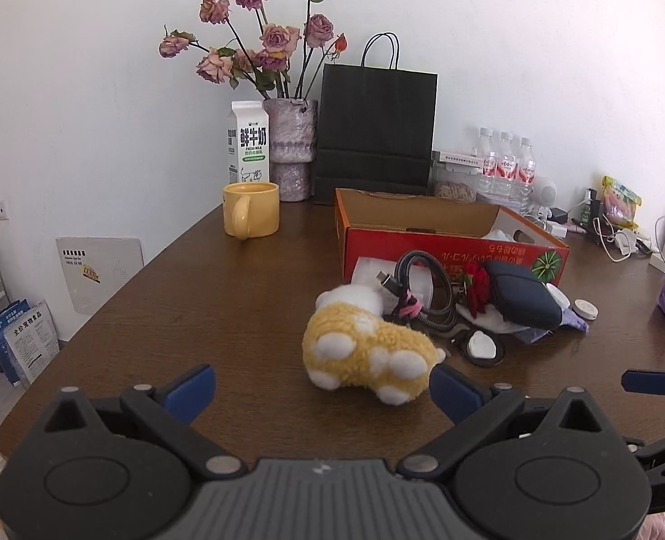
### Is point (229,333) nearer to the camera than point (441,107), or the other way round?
Point (229,333) is closer.

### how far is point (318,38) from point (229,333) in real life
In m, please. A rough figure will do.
I get 0.57 metres.

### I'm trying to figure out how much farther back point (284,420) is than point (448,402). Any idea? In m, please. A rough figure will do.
Looks like 0.10 metres.

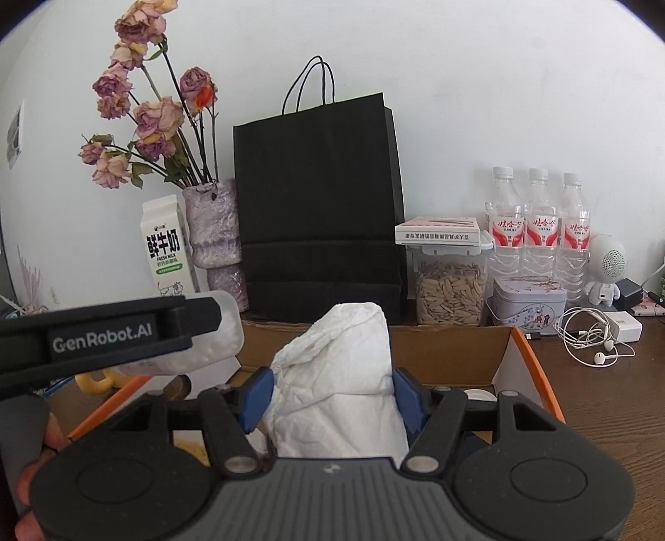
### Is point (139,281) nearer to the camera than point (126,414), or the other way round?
Point (126,414) is closer.

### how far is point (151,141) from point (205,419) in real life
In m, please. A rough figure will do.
I get 0.46 metres.

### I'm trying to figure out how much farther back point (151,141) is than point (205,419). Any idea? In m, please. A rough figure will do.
Looks like 0.29 metres.

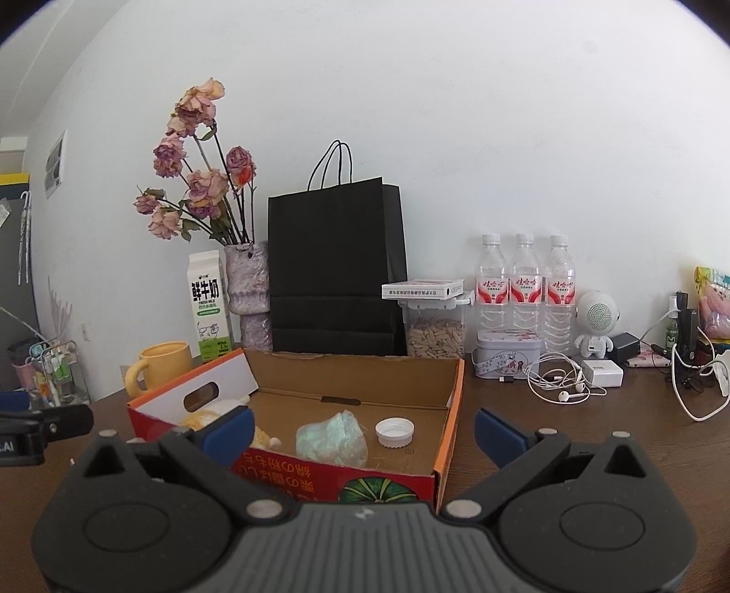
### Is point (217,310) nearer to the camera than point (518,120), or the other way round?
Point (518,120) is closer.

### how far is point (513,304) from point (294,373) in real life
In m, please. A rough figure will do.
I get 0.38 metres.

